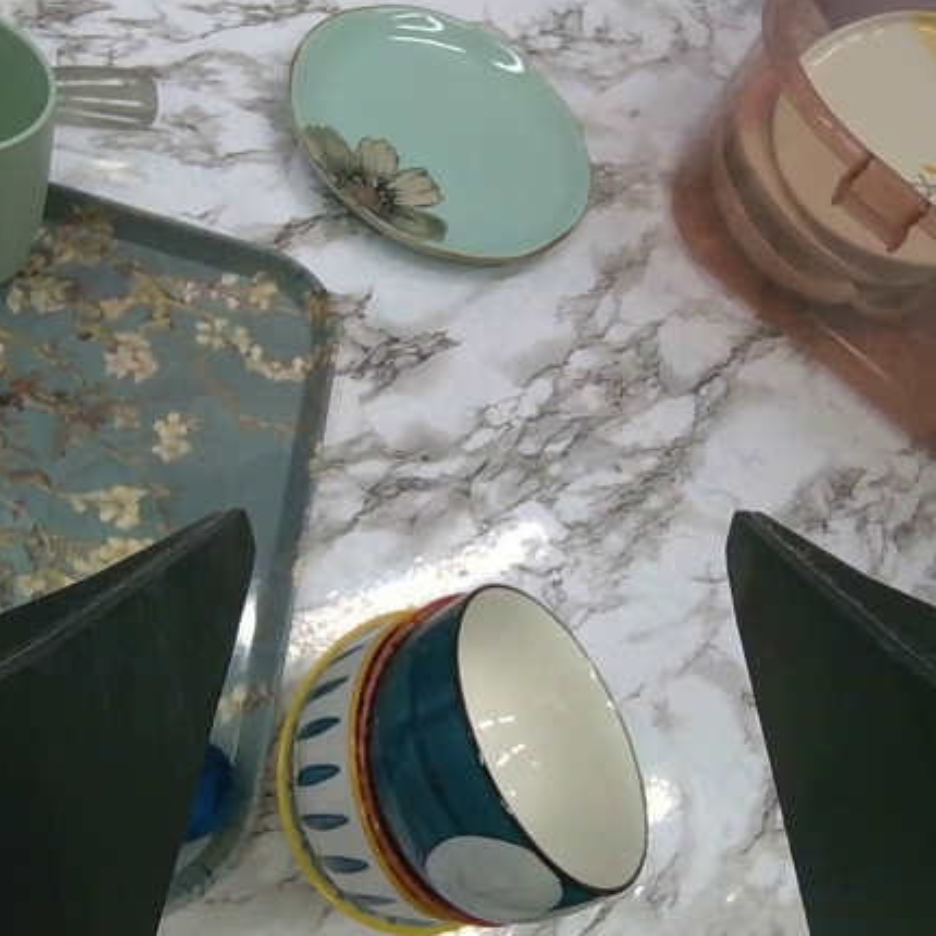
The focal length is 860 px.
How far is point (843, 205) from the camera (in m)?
0.477
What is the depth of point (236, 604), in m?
0.144
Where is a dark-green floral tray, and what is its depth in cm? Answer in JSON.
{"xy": [27, 429], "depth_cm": 37.0}
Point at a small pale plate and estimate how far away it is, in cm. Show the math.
Location: (427, 125)
Opposite edges: (313, 30), (561, 236)
Size in pixels = √((561 - 313)² + (236 - 30)²) = 322 px
Physical size ≈ 19.7 cm
Depth = focal length × physical size / size in pixels = 860 × 19.7 / 322 = 52.6 cm
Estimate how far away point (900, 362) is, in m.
0.616
